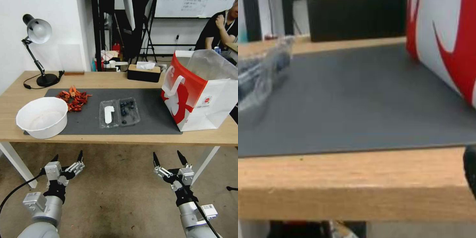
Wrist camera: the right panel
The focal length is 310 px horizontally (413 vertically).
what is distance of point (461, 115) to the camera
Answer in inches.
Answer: 12.2 in.
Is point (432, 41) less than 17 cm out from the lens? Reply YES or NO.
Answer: NO.
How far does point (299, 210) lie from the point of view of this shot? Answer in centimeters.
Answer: 22.3 cm.
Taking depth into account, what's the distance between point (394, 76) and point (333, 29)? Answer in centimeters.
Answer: 34.6 cm.
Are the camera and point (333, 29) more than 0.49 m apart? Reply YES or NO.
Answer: YES.
